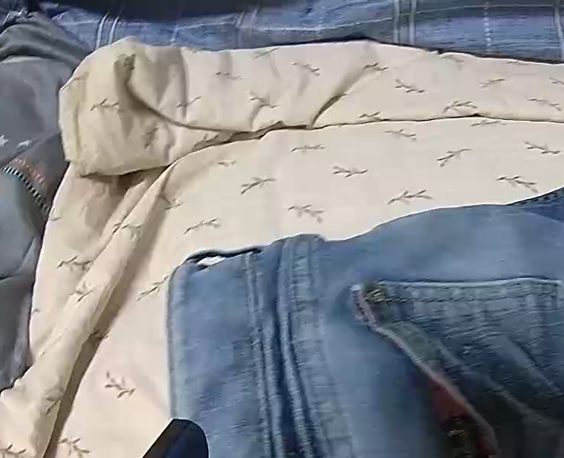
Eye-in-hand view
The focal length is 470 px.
the spot at pixel (151, 361) depth (cm) ... 25.6
the spot at pixel (242, 312) depth (cm) ... 19.9
the spot at pixel (345, 33) depth (cm) ... 41.8
the spot at pixel (320, 119) depth (cm) ... 39.3
